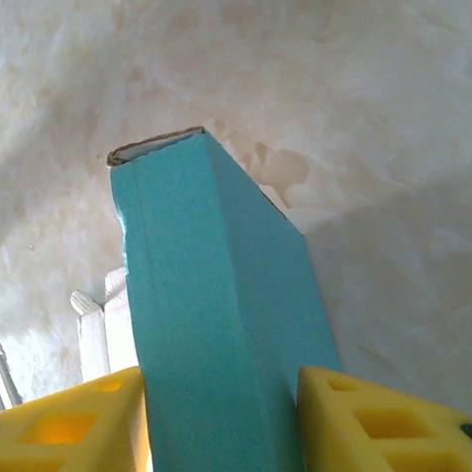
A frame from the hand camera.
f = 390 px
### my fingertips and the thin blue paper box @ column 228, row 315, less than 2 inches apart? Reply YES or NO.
YES.

